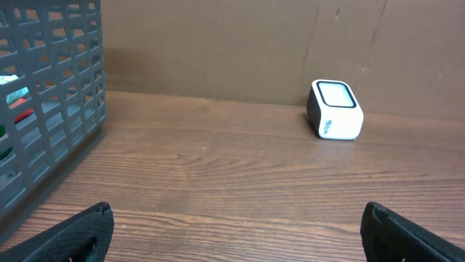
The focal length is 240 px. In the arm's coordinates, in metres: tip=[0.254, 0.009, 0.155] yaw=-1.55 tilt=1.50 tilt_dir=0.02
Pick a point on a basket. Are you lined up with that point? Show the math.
Basket: at (52, 73)
Where the gripper would land, going straight down: below the image
Error right in the image ≈ -0.203 m
Error up in the image ≈ 0.194 m
Image right, in the arm's axes = (cos(yaw), sin(yaw)) = (cos(-1.55), sin(-1.55)) = (0.021, -1.000)
Image up, in the arm's axes = (-sin(yaw), cos(yaw)) = (1.000, 0.021)
Move = error right × image right + error up × image up = -0.203 × (0.021, -1.000) + 0.194 × (1.000, 0.021) = (0.190, 0.207) m
New position = tip + move = (0.254, 0.009) + (0.190, 0.207) = (0.444, 0.216) m
Distance to move = √(0.190² + 0.207²) = 0.281 m
Lined up (within 0.02 m)? 0.281 ≥ 0.02, so no
